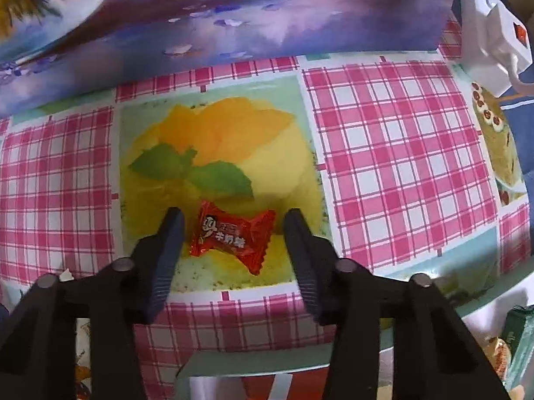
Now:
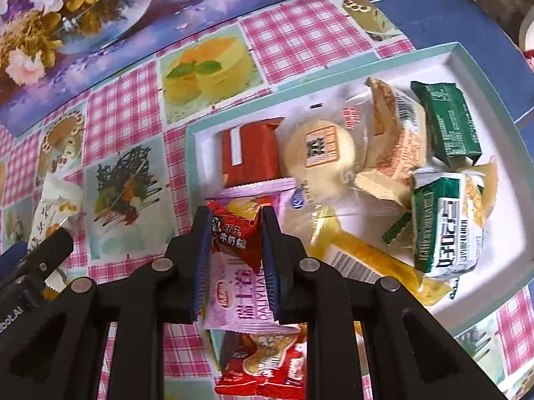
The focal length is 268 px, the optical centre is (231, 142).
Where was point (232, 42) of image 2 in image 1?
[282, 128]
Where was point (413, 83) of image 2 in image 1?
[512, 311]
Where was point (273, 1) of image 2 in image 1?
[372, 46]
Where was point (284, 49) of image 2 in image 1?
[386, 188]
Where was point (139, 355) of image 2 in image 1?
on the gripper
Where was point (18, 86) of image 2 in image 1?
out of view
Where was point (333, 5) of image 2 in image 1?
[461, 96]
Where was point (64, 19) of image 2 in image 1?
out of view
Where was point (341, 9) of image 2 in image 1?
[472, 113]
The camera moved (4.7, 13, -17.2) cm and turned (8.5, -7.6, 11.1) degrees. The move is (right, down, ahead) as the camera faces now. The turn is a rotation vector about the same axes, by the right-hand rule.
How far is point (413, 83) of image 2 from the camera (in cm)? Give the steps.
Same point in image 1: (512, 311)
Lens distortion: too large to triangulate
Depth ≈ 19.7 cm
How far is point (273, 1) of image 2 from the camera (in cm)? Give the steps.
Same point in image 1: (372, 46)
Lens distortion: too large to triangulate
Depth ≈ 32.1 cm
